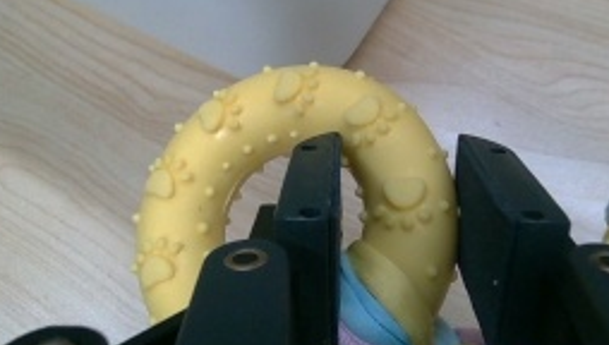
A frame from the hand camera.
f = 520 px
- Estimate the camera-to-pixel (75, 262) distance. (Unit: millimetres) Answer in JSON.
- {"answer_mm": 227}
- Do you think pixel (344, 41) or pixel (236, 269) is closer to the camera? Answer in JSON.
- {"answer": "pixel (236, 269)"}
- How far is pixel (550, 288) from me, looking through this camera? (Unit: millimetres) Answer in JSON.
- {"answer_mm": 74}
